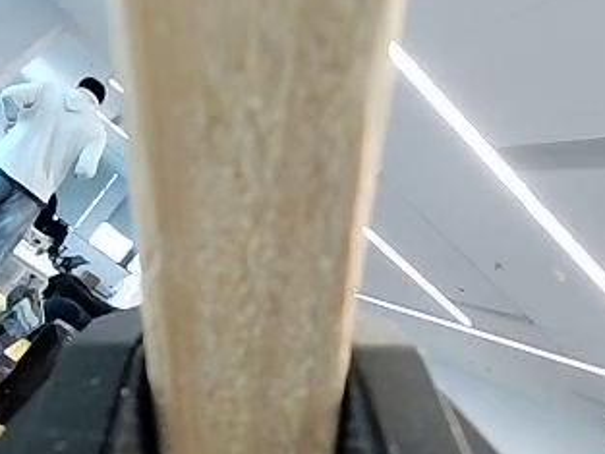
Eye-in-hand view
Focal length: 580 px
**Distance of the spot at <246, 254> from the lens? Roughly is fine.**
Around 6 cm.

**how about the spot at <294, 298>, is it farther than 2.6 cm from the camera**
yes

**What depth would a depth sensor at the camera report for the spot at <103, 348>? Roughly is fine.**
It's roughly 7 cm from the lens.

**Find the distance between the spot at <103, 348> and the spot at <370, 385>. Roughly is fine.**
Around 3 cm.

